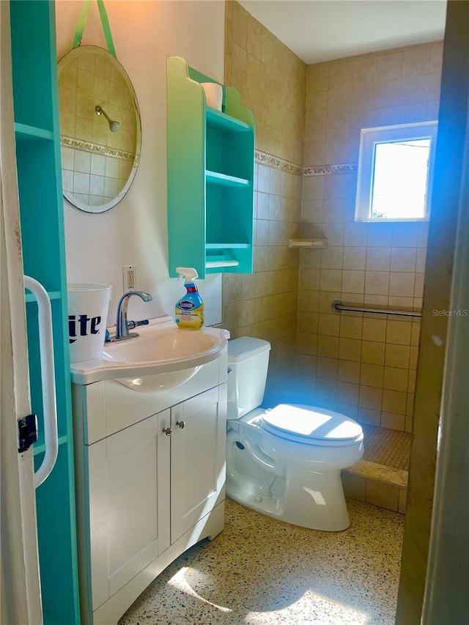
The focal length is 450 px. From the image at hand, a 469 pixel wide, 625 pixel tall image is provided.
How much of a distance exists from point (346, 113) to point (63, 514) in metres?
2.66

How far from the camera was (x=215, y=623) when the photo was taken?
1495mm

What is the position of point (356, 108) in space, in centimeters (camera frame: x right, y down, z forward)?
(75, -126, 276)

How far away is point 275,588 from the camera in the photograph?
1.66 meters

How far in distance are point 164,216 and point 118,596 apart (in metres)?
1.40

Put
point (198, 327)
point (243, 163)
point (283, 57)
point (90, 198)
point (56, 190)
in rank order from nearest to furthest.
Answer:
point (56, 190) < point (90, 198) < point (198, 327) < point (243, 163) < point (283, 57)

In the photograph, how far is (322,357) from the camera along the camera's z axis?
309 cm

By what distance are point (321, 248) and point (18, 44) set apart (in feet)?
7.22

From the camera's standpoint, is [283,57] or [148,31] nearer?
[148,31]

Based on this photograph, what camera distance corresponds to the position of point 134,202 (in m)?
1.75

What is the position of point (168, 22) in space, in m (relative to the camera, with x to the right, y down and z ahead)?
(-0.27, -1.17, 1.81)

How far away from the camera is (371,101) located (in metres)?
2.71

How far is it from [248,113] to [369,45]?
1061mm

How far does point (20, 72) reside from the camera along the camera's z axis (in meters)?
1.13

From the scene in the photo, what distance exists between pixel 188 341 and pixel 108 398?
0.51m

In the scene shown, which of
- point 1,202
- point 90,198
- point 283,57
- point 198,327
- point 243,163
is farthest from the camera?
point 283,57

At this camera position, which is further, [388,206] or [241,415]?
[388,206]

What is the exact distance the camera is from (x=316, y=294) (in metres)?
3.06

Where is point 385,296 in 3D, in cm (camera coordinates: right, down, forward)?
(96, -10, 284)

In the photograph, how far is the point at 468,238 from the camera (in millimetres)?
337

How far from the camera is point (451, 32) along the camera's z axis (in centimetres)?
33

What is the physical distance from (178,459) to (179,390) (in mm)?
258

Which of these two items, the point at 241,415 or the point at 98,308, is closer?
the point at 98,308
